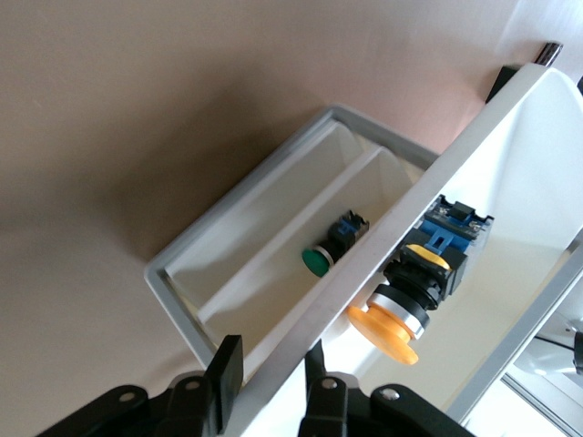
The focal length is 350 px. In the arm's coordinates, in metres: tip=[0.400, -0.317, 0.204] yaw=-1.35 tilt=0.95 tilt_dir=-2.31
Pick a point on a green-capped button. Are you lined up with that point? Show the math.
Green-capped button: pixel (316, 262)
Where the gripper would land, going straight down: (110, 152)
Gap right in the image: about 0.120 m
Gap up in the image: about -0.131 m
Image right, in the arm's axes = (cos(yaw), sin(yaw)) = (cos(-1.35), sin(-1.35)) = (0.219, -0.976)
Image up, in the arm's axes = (-sin(yaw), cos(yaw)) = (0.976, 0.219)
Move = gap right * image right + gap up * image up = 0.120 * (0.219, -0.976) + (-0.131) * (0.976, 0.219) = (-0.102, -0.146) m
Goal = tip + move = (0.400, -0.317) + (-0.102, -0.146) = (0.298, -0.463) m
Distance to move = sqrt((-0.102)^2 + (-0.146)^2) = 0.178 m
Lined up (within 0.02 m)? 0.178 >= 0.02, so no
